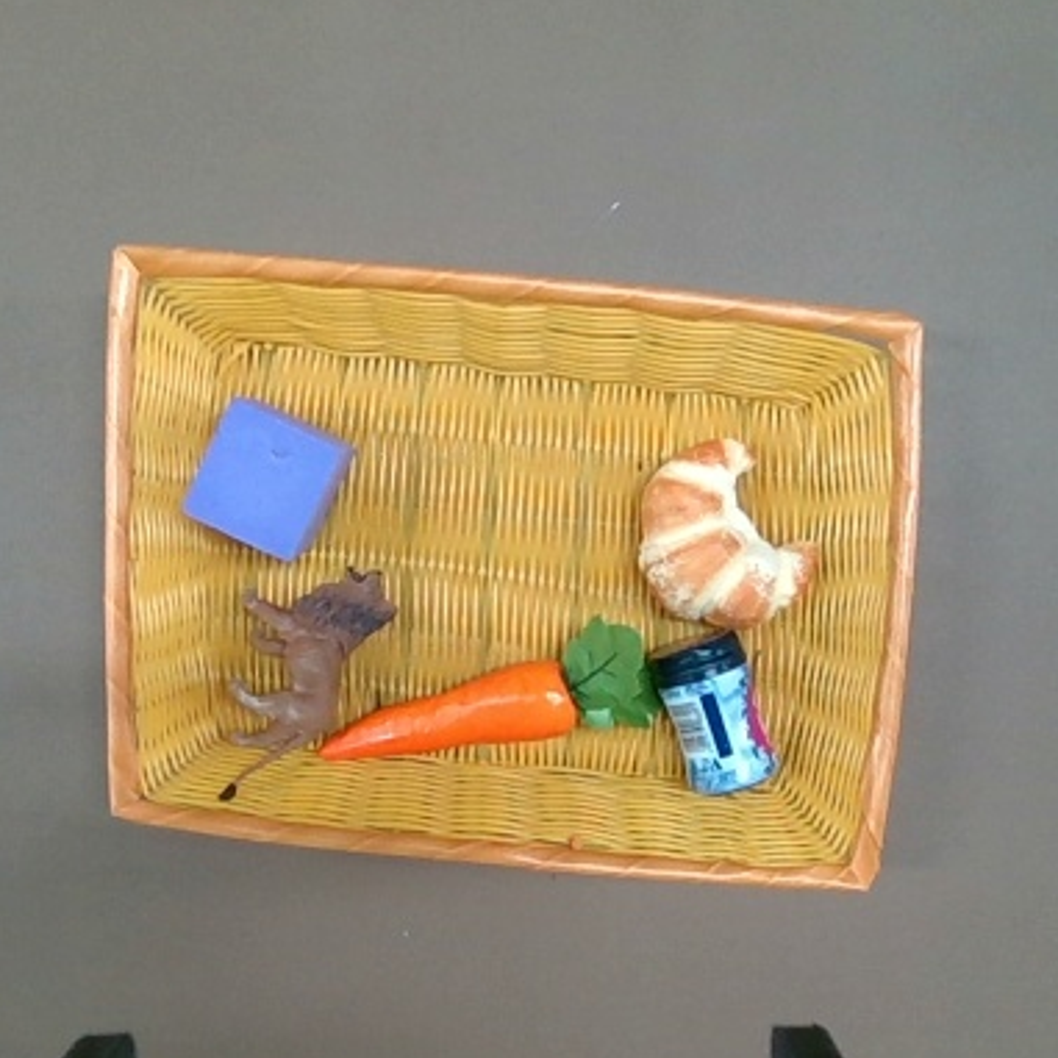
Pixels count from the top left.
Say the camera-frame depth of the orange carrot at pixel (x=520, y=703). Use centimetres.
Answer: 56.3
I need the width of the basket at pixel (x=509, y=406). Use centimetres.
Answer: 39.5
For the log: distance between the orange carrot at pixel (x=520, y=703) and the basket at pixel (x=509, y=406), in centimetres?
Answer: 16.0
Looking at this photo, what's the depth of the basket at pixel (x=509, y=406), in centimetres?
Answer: 57.9
